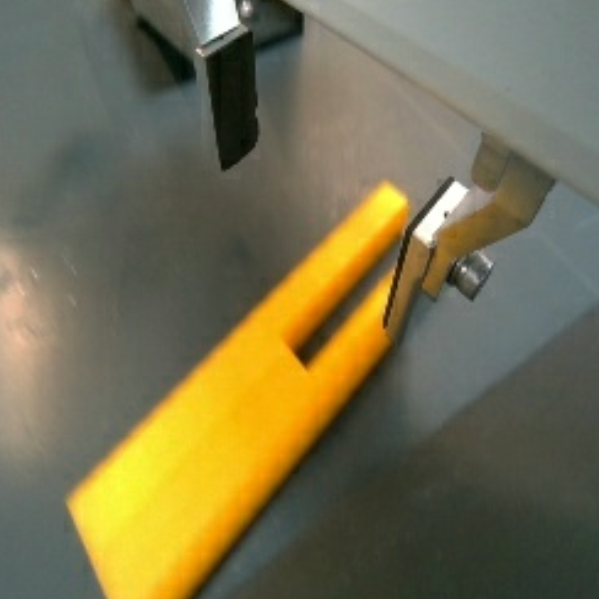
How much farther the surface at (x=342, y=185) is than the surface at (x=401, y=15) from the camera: 12.9 cm.
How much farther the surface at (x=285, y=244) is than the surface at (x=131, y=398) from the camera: 3.3 cm.
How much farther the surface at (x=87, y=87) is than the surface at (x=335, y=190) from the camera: 4.4 cm.
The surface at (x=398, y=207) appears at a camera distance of 16.4 cm.
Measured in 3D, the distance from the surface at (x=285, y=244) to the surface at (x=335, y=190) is 3.6 cm.
